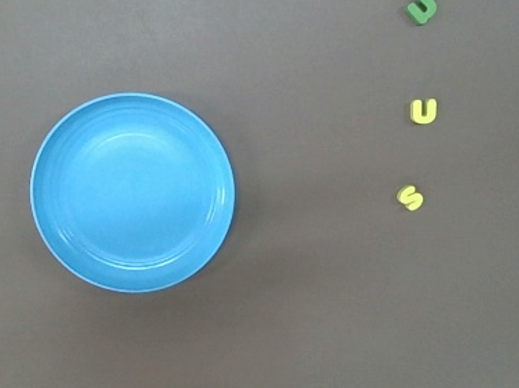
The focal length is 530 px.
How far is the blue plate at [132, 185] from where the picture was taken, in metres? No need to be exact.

0.53

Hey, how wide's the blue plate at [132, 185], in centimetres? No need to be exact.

20

